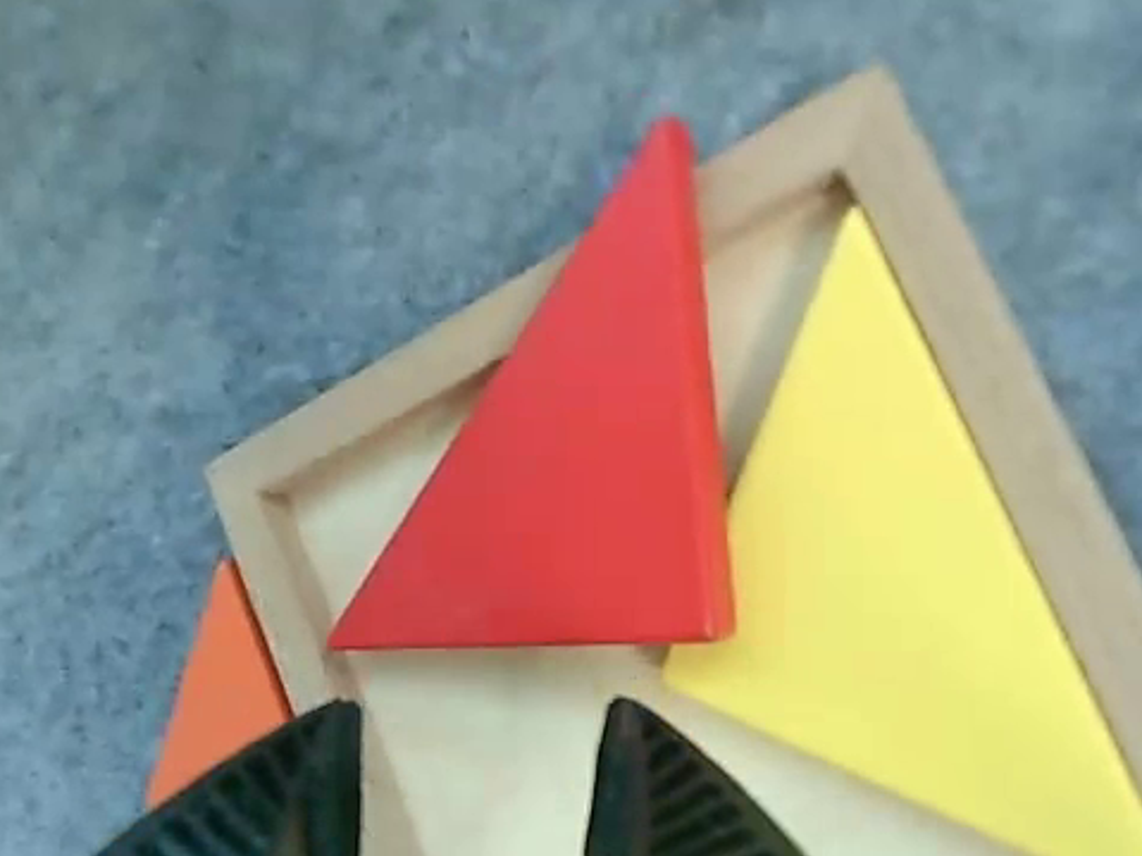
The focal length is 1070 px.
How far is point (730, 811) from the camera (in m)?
0.107
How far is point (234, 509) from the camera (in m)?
0.189
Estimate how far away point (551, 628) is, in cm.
15.2
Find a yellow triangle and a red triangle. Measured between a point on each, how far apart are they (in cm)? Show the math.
Yellow triangle: at (904, 604), depth ≈ 14.2 cm
Red triangle: at (568, 482), depth ≈ 15.1 cm
Gap across the image ≈ 4.6 cm
Depth gap = 15.1 - 14.2 = 0.9 cm
Straight-line distance = sqrt(gap across the image^2 + depth gap^2) = sqrt(4.6^2 + 0.9^2) = 4.7 cm
